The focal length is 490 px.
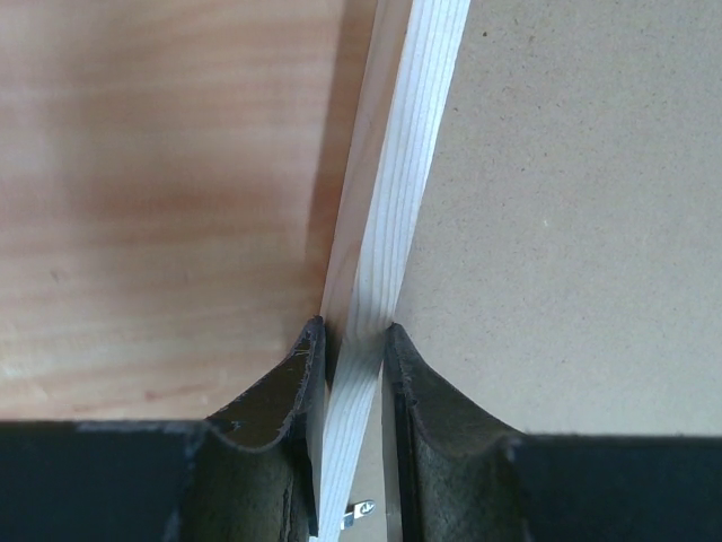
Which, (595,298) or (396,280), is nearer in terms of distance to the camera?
(396,280)

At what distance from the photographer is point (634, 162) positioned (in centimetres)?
17.5

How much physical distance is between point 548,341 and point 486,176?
83 millimetres

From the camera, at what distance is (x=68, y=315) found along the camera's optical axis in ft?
0.413

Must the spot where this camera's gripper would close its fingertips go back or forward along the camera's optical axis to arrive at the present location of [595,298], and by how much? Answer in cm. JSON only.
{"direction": "forward", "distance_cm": 4.9}

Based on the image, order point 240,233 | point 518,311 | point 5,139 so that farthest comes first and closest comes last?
point 518,311
point 240,233
point 5,139

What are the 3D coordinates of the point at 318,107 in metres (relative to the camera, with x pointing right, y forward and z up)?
(-0.011, 0.127, 0.042)

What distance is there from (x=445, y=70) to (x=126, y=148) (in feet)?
0.259

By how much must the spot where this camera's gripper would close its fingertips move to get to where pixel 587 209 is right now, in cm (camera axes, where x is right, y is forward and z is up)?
(8.4, 2.8, 4.1)

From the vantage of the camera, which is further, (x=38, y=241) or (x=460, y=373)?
(x=460, y=373)

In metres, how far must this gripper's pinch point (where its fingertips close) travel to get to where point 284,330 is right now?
0.022

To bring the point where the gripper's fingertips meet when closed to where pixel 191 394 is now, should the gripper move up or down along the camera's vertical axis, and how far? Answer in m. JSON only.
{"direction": "down", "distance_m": 0.019}

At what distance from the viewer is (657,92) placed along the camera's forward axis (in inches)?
6.52

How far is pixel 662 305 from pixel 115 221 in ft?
0.708

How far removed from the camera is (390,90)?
0.121 m

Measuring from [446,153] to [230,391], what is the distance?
10.0 centimetres

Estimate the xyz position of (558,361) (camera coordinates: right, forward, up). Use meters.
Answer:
(0.085, 0.209, -0.039)

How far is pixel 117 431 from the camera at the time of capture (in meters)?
0.033

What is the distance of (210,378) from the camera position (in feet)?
0.489

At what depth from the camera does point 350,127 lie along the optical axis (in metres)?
0.132

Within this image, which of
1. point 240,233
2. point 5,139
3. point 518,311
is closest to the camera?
point 5,139

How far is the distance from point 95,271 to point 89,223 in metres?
0.013

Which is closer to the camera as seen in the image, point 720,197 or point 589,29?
point 589,29

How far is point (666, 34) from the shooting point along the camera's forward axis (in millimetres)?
157

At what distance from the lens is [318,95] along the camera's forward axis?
0.125 metres

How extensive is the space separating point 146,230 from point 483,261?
0.110m

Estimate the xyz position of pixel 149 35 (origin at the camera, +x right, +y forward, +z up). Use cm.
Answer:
(-4.7, 10.7, 5.2)
